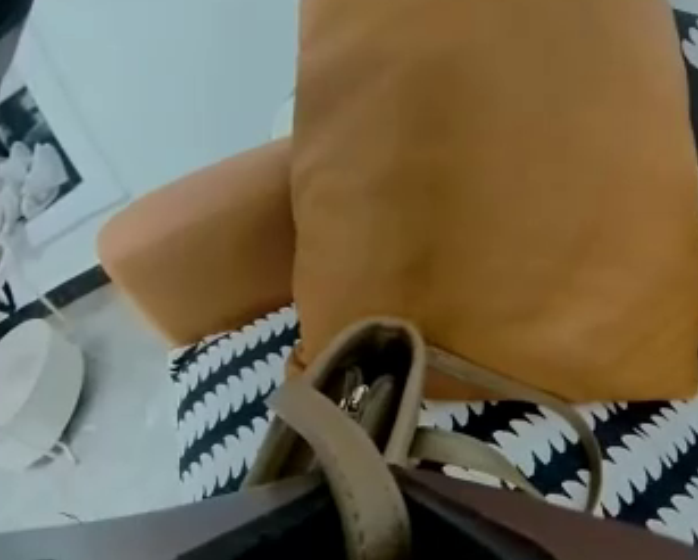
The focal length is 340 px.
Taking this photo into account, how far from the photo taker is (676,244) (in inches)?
7.83

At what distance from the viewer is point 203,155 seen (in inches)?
49.95

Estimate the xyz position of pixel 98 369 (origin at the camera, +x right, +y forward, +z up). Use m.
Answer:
(-0.889, 1.057, -0.309)

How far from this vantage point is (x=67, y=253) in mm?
1342

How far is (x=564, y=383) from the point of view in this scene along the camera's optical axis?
0.25 metres

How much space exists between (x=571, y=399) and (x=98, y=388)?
1297 mm

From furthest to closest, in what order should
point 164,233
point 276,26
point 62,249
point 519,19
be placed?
1. point 62,249
2. point 276,26
3. point 164,233
4. point 519,19

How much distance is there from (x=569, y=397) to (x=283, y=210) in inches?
13.62

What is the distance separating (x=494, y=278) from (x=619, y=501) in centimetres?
20.8

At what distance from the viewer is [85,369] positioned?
1.08 meters

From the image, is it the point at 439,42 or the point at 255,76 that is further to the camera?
the point at 255,76

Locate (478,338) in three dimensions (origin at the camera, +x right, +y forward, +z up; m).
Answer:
(0.099, 0.249, -0.044)

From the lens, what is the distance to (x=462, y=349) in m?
0.26

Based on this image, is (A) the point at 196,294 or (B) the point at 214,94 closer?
(A) the point at 196,294

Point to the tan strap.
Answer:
[369,506]

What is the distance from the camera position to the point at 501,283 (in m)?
0.23

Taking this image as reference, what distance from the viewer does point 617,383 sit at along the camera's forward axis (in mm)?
235

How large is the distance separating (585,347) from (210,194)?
0.40m
